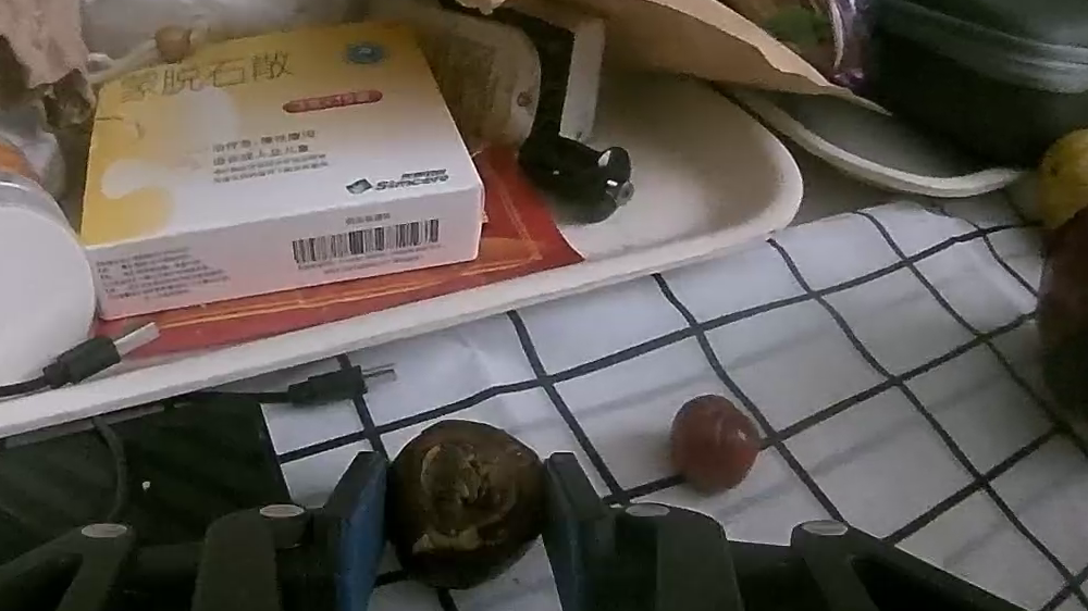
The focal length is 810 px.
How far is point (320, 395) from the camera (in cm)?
19.5
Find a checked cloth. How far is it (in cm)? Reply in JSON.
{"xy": [853, 325], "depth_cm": 22.2}
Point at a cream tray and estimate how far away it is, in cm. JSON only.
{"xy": [703, 207], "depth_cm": 25.7}
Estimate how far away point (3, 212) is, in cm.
16.1
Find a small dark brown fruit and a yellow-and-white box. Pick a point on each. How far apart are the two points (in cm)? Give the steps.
Small dark brown fruit: pixel (467, 516), depth ≈ 13.7 cm
Yellow-and-white box: pixel (279, 172), depth ≈ 21.4 cm
Gap in the image plane ≈ 8.8 cm
Depth gap = 21.4 − 13.7 = 7.7 cm
Straight-line distance = √(gap in the image plane² + depth gap²) = √(8.8² + 7.7²) = 11.7 cm
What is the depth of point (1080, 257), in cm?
17.5
